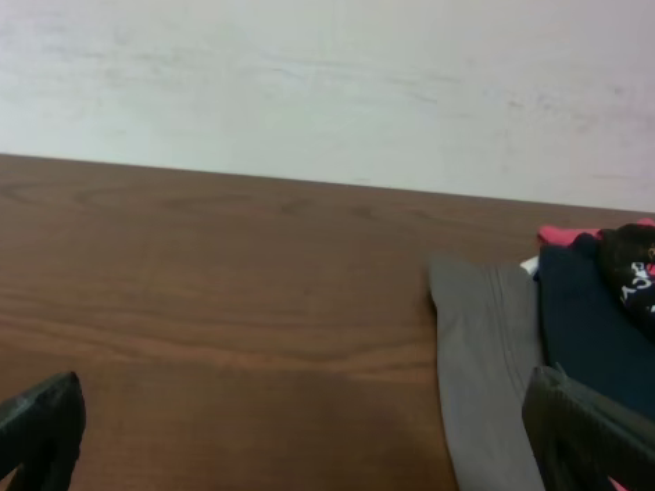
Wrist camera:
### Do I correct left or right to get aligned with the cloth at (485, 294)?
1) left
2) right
2

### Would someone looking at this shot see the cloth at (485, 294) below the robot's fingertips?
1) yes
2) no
2

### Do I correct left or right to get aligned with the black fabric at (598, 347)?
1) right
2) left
1

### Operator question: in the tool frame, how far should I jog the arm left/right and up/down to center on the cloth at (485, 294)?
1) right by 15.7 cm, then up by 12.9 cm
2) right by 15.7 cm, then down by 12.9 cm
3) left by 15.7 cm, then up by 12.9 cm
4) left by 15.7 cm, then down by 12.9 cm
2

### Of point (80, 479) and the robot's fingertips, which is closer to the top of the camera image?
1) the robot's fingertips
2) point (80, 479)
1

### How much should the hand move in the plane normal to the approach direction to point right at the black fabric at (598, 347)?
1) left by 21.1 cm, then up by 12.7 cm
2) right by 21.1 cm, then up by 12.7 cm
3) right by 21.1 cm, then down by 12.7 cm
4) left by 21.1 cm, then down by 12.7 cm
3

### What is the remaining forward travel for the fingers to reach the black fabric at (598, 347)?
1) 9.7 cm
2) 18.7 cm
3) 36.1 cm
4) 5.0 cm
2

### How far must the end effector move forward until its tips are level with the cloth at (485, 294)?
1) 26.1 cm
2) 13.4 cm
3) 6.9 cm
1

